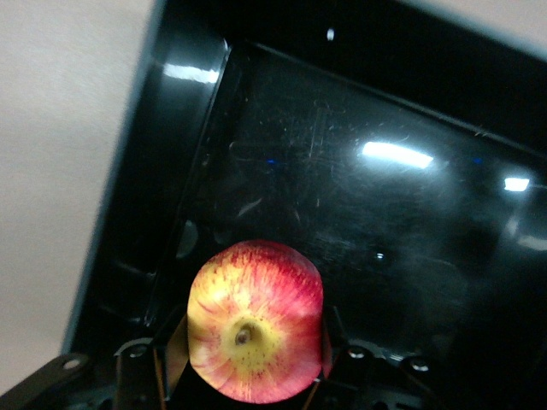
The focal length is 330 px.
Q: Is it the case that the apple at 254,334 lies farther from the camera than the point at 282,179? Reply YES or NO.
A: NO.
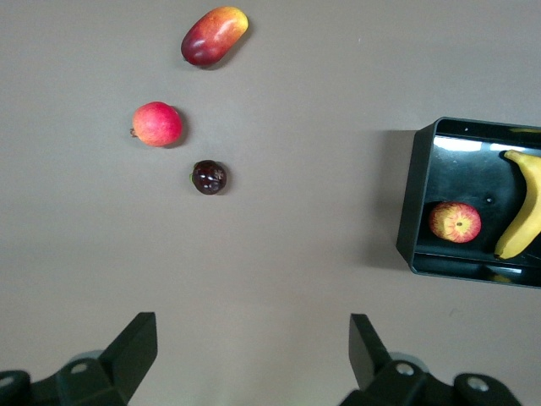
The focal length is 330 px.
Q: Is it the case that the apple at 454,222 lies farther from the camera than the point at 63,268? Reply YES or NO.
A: NO.
